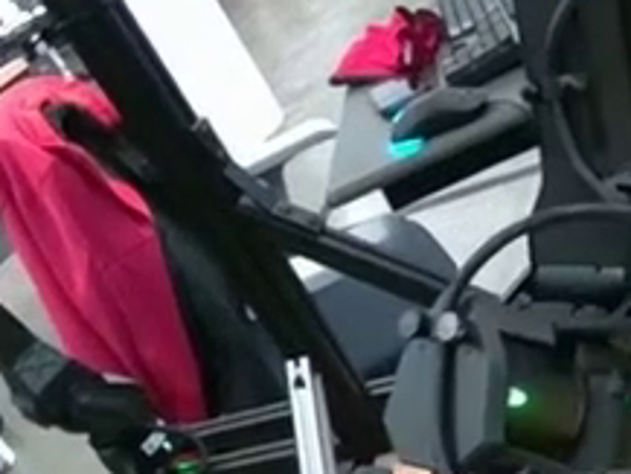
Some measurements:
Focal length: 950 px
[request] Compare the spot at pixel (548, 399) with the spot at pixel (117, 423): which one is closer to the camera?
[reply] The spot at pixel (548, 399).
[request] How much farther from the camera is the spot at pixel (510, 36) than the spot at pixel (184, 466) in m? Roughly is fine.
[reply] Around 0.31 m.
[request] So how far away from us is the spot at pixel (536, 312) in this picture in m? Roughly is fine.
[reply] Around 0.40 m.
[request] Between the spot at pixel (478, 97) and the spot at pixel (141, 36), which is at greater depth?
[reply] The spot at pixel (478, 97).
